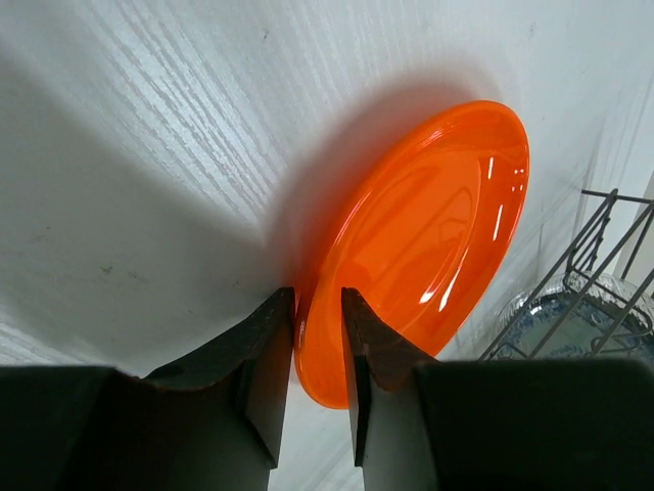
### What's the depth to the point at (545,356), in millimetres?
335 mm

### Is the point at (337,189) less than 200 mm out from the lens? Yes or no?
Yes

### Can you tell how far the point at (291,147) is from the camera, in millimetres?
120 mm

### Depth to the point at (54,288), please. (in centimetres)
9.3 cm

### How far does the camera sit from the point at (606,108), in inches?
11.3 in

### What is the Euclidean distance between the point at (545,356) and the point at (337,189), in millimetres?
286 mm

